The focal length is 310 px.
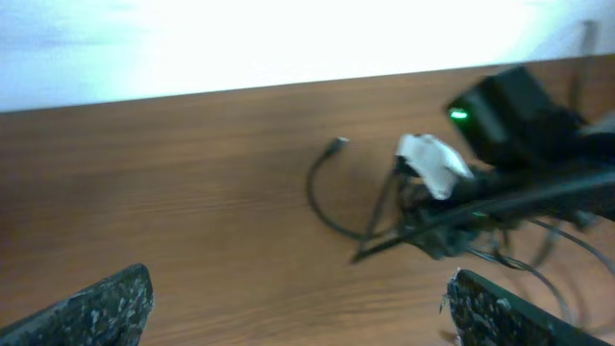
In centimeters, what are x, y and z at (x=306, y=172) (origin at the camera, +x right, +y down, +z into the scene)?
(-0.4, -0.2, 50.4)

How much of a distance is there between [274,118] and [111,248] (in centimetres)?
32.0

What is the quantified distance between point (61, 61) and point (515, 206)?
0.63m

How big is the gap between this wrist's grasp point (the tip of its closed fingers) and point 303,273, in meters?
0.34

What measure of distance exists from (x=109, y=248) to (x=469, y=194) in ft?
1.51

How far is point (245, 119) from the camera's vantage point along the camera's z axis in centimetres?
55.4

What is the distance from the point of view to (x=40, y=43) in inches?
17.92

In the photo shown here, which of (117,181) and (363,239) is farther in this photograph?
(117,181)

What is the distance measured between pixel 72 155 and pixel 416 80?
24.87 inches

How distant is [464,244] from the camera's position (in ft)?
1.05

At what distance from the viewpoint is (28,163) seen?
495mm

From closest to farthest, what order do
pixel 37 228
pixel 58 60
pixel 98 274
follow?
pixel 98 274, pixel 37 228, pixel 58 60

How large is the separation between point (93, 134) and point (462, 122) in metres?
0.56

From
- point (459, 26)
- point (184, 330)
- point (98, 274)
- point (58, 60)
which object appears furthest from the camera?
point (459, 26)

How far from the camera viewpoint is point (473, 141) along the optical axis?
10.62 inches

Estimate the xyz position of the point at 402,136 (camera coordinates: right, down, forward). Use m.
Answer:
(0.164, -0.065, 0.547)

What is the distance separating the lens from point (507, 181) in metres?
0.25

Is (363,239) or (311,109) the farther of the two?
(311,109)

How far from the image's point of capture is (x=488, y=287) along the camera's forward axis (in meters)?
0.08

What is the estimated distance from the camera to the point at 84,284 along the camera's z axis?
1.333 feet

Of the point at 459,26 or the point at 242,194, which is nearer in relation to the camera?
the point at 242,194

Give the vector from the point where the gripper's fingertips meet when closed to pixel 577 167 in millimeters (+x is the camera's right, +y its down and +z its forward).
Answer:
(170, -38, 99)

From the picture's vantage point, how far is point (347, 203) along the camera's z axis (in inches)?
18.85

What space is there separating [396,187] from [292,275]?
211 millimetres

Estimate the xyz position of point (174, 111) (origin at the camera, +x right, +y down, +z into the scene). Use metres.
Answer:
(-0.241, -0.113, 0.559)

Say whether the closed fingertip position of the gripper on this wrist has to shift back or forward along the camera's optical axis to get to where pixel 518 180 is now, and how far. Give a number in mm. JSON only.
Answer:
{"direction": "forward", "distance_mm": 144}

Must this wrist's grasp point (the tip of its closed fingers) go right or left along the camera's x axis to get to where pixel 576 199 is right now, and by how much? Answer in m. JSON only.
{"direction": "right", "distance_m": 0.170}
